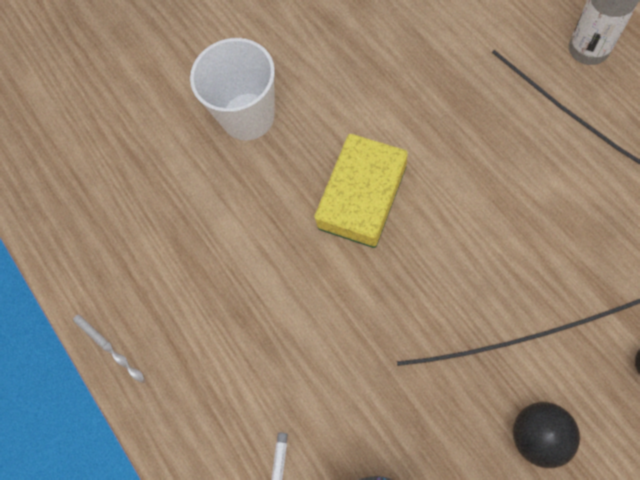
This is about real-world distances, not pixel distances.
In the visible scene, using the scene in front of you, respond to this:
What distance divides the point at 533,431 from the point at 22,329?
1.341 m

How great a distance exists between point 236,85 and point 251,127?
0.217 ft

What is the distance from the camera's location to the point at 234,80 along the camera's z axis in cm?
72.9

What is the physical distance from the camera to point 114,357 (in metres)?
0.658

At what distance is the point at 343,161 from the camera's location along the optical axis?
26.65 inches

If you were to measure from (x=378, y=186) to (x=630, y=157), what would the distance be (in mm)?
268

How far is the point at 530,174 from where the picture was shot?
693mm

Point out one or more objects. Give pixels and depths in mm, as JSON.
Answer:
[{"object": "ball", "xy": [546, 435], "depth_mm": 553}]

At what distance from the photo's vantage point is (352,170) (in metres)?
0.673

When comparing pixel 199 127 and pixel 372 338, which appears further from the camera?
pixel 199 127

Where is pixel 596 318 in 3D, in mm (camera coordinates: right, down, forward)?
(267, 76, 633)

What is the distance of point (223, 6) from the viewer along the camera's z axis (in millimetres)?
800

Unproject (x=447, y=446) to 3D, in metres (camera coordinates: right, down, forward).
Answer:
(0.119, 0.192, 0.610)

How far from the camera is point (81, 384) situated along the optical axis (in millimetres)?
1505

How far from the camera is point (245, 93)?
75.0 cm

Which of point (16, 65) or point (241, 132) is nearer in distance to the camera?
point (241, 132)

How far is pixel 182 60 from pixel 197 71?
11.5 cm
